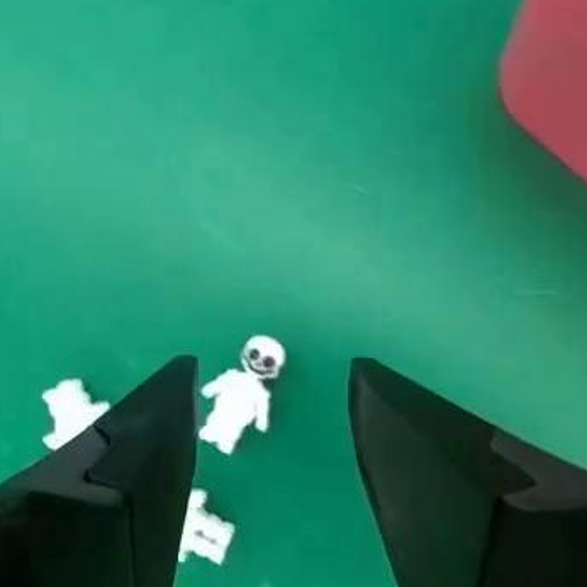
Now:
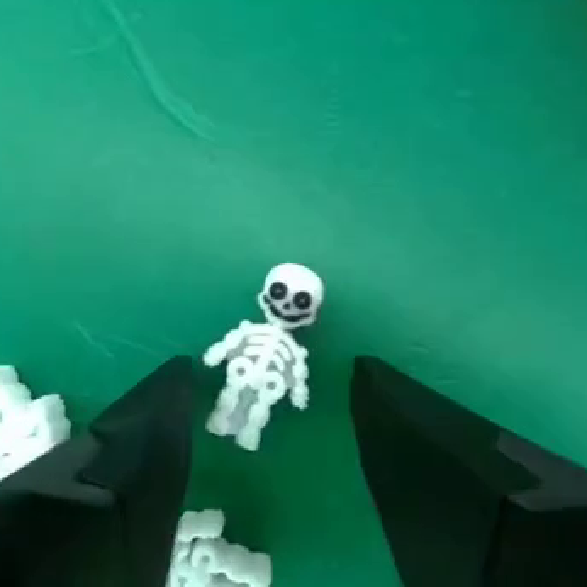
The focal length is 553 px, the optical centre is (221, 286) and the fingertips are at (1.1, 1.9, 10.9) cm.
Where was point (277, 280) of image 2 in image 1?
[253, 347]
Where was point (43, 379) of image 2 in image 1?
[101, 390]
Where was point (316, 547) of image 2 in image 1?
[275, 525]
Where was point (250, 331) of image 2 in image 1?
[234, 377]
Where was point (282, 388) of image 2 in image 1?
[251, 415]
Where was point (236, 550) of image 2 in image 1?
[212, 517]
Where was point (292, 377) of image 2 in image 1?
[258, 409]
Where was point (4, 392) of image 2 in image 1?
[75, 396]
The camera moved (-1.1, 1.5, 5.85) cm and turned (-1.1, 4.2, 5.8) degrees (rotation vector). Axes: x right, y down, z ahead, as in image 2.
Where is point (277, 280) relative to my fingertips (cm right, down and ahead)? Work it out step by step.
Match in image 1: (253, 347)
Lens distortion: small
Corrected for the turn = (253, 347) rotated by (1.1, -4.2, -5.8) degrees = (218, 335)
Shift in x = 218 - 277 = -59 px
Pixels from centre = 218 - 221 = -3 px
Depth = (focal length · move right - pixels from centre · move ahead) / shift = (553 · (-1.1) - (-3) · 5.85) / (-59) = (-608.3 - (-17.55)) / (-59) = -590.75 / (-59) = 10.0 cm
Right of the camera = (x - centre x) · depth / focal length = (277 - 221) · 10.0 / 553 = 1.0 cm
Down from the camera = (y - centre y) · depth / focal length = (280 - 286) · 10.0 / 553 = -0.1 cm
Offset = (right, down, depth) - fingertips = (1.0, -0.1, 10.0) - (1.1, 1.9, 10.9) = (-0.1, -2.0, -0.9) cm
Between the fingers? no
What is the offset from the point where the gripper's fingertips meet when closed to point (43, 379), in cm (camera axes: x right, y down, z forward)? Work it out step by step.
Match in image 1: (101, 390)
Lens distortion: small
Corrected for the turn = (101, 390) rotated by (1.1, -4.2, -5.8) degrees = (69, 395)
Shift in x = 69 - 43 = 26 px
Pixels from centre = 69 - 221 = -152 px
Depth = (focal length · move right - pixels from centre · move ahead) / shift = (553 · (-1.1) - (-152) · 5.85) / 26 = (-608.3 - (-889.2)) / 26 = 280.9 / 26 = 10.8 cm
Right of the camera = (x - centre x) · depth / focal length = (43 - 221) · 10.8 / 553 = -3.5 cm
Down from the camera = (y - centre y) · depth / focal length = (379 - 286) · 10.8 / 553 = 1.8 cm
Offset = (right, down, depth) - fingertips = (-3.5, 1.8, 10.8) - (1.1, 1.9, 10.9) = (-4.6, -0.1, -0.1) cm
Between the fingers? maybe
